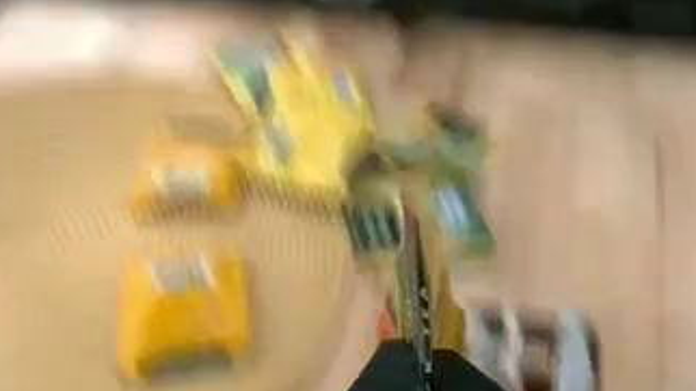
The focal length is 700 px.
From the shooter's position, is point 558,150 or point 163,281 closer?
point 163,281

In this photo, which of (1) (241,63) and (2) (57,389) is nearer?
(2) (57,389)

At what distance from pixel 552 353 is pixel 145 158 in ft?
0.896

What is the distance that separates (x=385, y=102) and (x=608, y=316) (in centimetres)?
21.6

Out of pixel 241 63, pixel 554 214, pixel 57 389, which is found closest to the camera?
pixel 57 389

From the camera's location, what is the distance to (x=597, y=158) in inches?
17.32

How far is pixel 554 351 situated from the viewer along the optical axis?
335 millimetres

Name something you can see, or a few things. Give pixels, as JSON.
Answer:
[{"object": "sachet", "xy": [448, 322]}]

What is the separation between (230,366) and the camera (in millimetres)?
337

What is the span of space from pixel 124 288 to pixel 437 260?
0.556 feet

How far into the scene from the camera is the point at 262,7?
1.954 feet

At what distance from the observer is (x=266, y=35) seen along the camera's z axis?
560 mm

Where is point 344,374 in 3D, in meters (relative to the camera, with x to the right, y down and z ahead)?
(-0.001, 0.087, 0.333)

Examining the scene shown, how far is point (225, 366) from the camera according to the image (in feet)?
1.105

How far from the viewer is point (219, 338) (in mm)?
339

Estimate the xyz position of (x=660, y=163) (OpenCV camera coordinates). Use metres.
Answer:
(0.196, -0.020, 0.436)

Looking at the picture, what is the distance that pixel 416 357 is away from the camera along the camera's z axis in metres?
0.099

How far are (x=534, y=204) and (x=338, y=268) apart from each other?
0.125m
